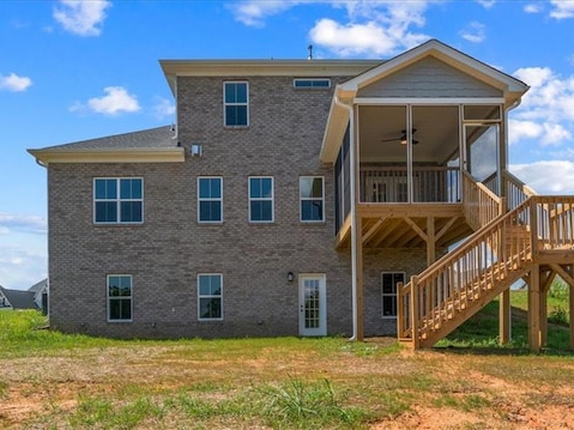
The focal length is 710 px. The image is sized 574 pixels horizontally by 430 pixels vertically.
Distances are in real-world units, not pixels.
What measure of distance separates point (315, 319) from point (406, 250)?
3.21m

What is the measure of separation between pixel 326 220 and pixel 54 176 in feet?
25.4

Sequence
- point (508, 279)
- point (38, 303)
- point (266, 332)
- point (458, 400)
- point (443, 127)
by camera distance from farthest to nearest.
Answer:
point (38, 303) → point (266, 332) → point (443, 127) → point (508, 279) → point (458, 400)

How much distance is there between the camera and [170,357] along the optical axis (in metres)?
13.4

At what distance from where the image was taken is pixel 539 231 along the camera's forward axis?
1299 centimetres

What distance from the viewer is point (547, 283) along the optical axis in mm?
14054

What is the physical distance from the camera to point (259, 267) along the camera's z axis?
19.9 metres

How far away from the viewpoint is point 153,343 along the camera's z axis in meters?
17.9

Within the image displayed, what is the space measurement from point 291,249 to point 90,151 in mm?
6209

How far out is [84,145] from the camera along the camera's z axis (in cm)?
2050

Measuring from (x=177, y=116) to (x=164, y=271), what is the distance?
4.40m

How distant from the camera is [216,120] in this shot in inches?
797

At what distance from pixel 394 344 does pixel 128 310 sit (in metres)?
8.81

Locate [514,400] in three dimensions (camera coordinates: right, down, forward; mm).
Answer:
(2596, 2118, 7997)

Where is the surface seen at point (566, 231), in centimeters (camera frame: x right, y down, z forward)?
(510, 31, 1277)

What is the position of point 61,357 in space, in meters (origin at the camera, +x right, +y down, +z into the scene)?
(-4.33, 2.74, 13.78)

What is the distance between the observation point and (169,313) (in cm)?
1985

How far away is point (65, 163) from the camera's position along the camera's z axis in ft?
65.9

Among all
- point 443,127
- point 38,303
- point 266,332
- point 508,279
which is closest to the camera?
point 508,279

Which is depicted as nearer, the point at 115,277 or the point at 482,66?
the point at 482,66

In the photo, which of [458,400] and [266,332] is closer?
[458,400]

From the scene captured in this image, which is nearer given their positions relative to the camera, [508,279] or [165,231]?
[508,279]

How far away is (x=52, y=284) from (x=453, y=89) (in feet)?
40.0
